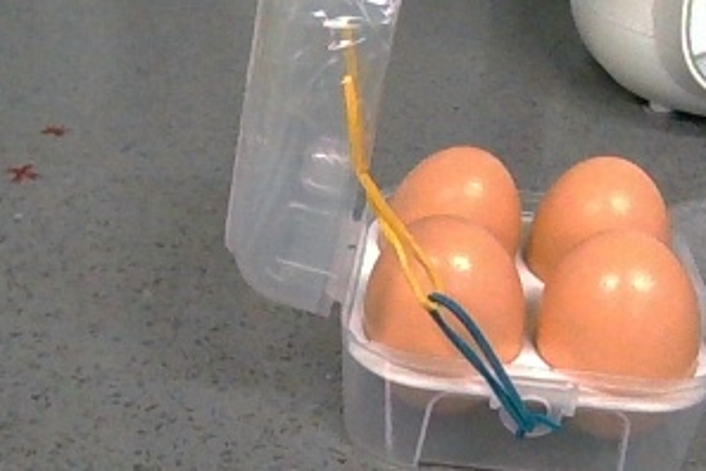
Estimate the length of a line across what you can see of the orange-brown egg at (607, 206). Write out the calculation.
Physical size ≈ 3.8 cm
Edge pixels: (532, 230), (659, 190)
Apparent size = √((659 − 532)² + (230 − 190)²) = 133 px
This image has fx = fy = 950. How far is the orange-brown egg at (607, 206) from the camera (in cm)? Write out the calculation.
Depth = focal length × physical size ÷ apparent size = 950 × 3.8 ÷ 133 = 27.1 cm
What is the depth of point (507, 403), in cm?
22.6
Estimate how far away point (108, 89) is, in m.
0.485
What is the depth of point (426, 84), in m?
0.514
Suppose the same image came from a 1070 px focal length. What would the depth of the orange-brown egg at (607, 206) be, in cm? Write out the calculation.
Depth = focal length × physical size ÷ apparent size = 1070 × 3.8 ÷ 133 = 30.6 cm
